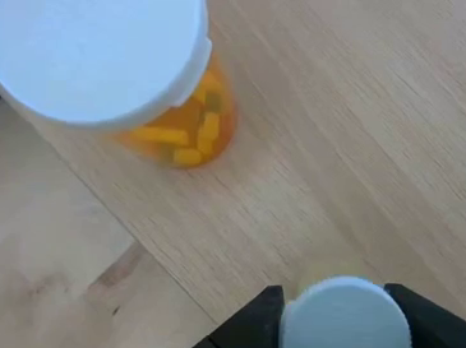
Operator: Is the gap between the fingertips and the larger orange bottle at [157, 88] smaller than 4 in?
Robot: yes
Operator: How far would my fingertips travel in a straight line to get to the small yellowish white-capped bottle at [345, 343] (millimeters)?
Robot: 27
